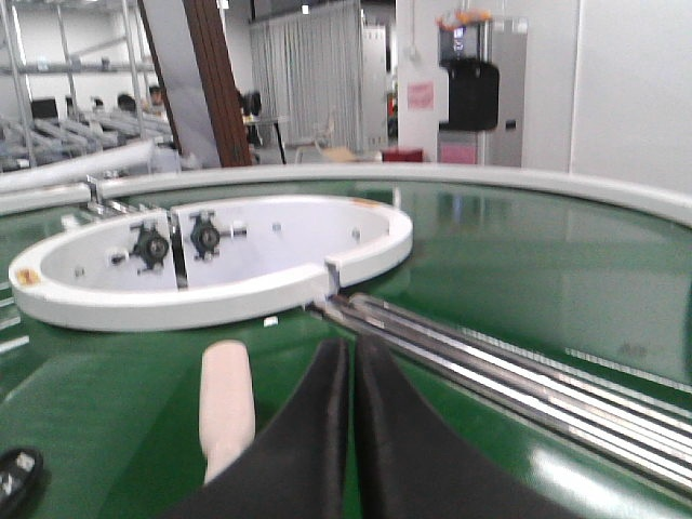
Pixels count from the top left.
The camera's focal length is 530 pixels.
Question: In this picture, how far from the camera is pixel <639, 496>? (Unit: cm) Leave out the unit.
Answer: 34.8

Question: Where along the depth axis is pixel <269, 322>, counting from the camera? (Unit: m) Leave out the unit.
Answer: 0.643

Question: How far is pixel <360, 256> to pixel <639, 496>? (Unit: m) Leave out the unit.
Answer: 0.452

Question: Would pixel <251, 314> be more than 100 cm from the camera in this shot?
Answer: No.

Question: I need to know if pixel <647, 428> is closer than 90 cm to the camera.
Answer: Yes.

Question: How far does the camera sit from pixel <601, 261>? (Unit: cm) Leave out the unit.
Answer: 80.1

